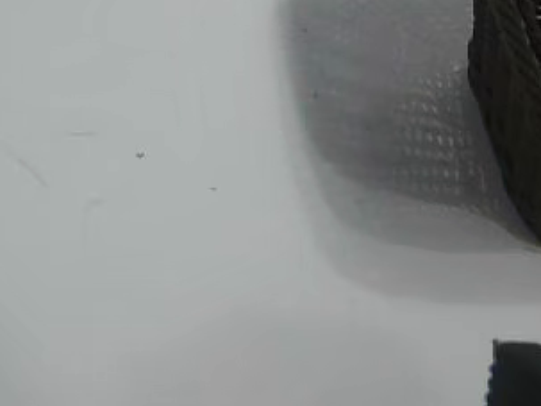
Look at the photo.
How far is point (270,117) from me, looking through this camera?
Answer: 51.1 cm.
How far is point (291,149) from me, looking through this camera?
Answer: 50.0 cm.
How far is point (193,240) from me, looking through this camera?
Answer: 45.9 cm.
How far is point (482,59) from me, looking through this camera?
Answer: 51.7 cm.
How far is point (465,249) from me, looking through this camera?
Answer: 47.4 cm.
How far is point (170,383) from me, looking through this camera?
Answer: 41.0 cm.
